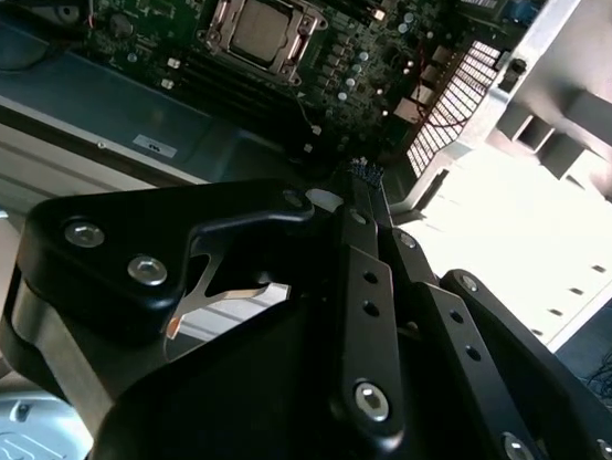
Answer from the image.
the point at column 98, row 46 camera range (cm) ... 39.9
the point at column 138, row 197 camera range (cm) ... 9.1
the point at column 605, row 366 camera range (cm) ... 176.3
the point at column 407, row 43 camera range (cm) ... 38.4
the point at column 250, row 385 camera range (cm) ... 6.8
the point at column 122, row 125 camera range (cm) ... 33.2
